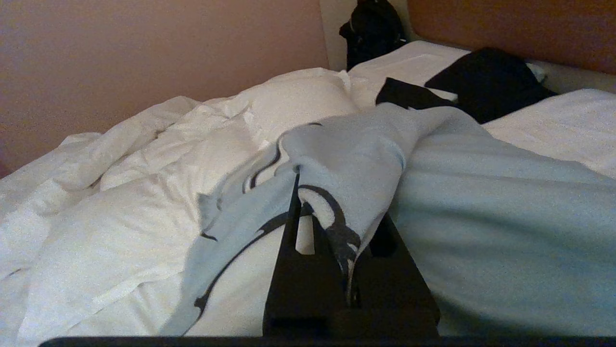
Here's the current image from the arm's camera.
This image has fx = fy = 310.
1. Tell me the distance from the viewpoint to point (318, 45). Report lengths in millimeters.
2074 millimeters
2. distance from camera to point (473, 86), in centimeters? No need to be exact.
95 centimeters
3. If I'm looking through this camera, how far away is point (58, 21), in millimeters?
1492 millimeters
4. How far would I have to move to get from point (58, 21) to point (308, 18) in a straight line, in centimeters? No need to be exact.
133 centimeters
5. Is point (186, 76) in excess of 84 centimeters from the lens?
yes
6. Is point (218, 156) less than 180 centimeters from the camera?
yes
